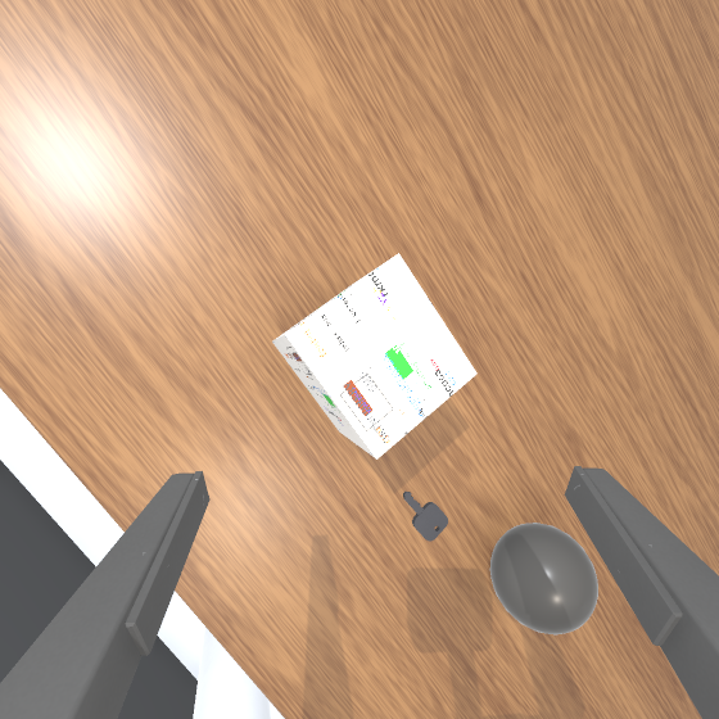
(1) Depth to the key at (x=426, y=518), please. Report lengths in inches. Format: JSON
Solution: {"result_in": 11.2}
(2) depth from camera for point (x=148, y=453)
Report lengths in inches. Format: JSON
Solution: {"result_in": 9.3}
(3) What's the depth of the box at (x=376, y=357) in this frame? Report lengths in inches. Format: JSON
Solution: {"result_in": 7.6}
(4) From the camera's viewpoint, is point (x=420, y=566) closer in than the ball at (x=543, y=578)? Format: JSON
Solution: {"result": false}
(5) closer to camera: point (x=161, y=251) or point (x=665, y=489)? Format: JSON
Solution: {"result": "point (x=161, y=251)"}
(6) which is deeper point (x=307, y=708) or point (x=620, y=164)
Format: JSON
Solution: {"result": "point (x=620, y=164)"}
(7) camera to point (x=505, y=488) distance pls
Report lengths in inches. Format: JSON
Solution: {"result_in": 12.0}
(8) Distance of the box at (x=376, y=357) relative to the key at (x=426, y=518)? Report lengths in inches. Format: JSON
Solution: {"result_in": 5.9}
